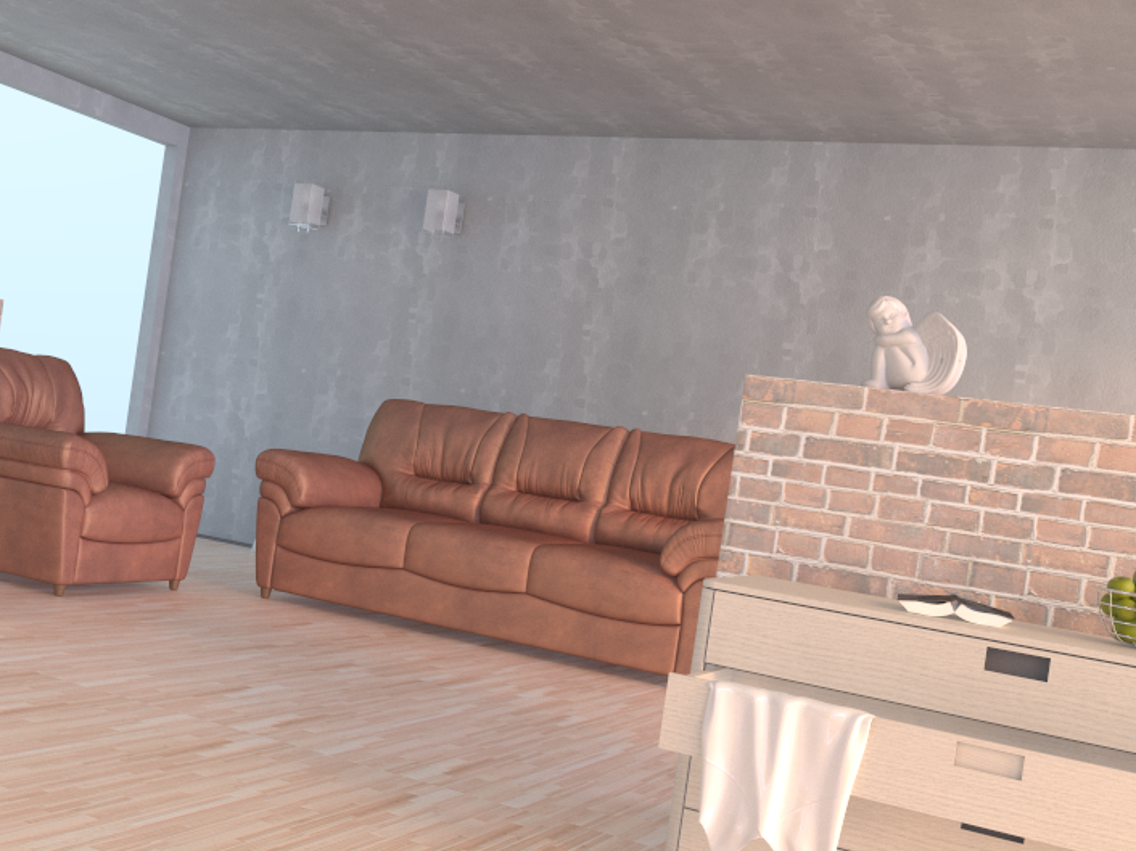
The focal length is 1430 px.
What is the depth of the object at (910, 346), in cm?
318.0
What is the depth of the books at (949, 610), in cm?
275.0
